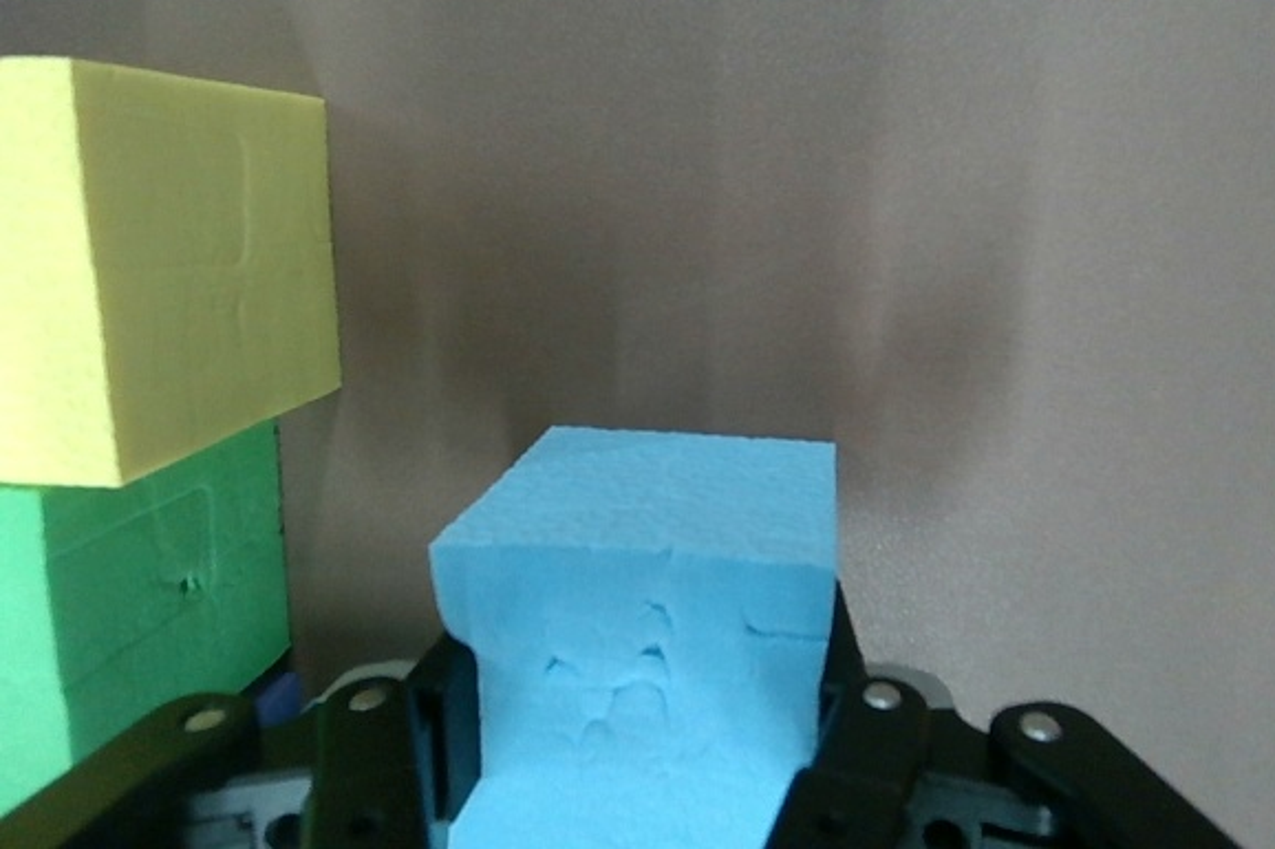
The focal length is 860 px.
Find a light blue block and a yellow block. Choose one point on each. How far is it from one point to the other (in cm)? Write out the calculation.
Light blue block: at (634, 585), depth ≈ 12.4 cm
Yellow block: at (168, 320), depth ≈ 13.2 cm
Offset in the image plane ≈ 8.3 cm
Depth offset = 13.2 − 12.4 = 0.8 cm
Straight-line distance = √(offset in the image plane² + depth offset²) = √(8.3² + 0.8²) = 8.3 cm
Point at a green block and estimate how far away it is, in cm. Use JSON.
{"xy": [144, 600], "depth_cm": 14.9}
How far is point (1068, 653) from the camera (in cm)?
17.4
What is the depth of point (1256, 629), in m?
0.17
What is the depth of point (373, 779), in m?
0.09
